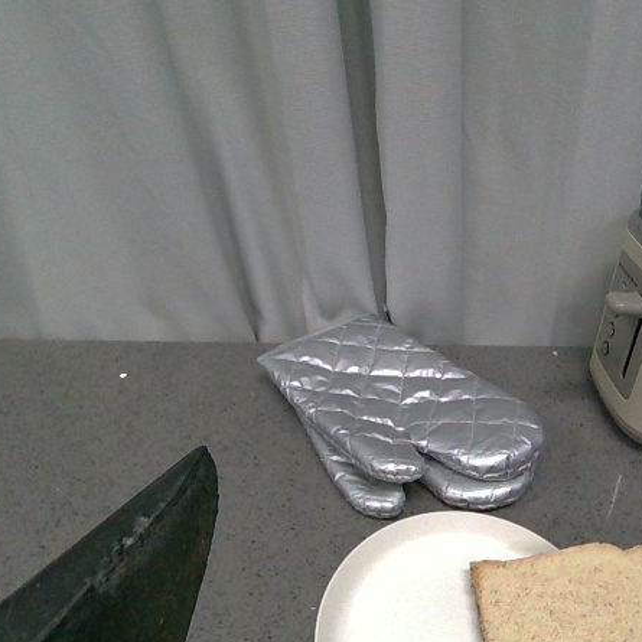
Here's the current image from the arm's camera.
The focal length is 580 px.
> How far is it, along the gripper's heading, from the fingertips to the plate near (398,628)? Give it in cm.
16 centimetres
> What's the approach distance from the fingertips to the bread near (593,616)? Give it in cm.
15 centimetres
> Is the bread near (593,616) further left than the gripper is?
no
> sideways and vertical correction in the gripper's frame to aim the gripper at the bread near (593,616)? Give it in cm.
11 centimetres right, 26 centimetres down
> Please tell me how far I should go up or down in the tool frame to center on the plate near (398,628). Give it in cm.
28 centimetres down
